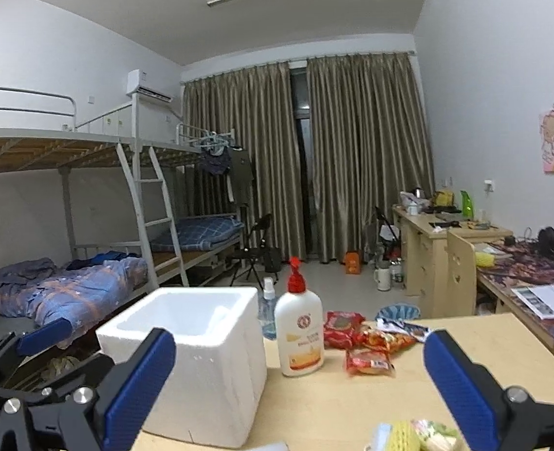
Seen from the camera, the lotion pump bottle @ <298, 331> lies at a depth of 16.3in.
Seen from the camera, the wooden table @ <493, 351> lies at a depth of 15.1in.
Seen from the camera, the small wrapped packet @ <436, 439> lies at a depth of 8.5in.
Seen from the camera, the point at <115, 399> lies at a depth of 2.5in.
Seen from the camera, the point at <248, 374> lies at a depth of 12.8in.
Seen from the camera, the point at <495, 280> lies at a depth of 27.4in.
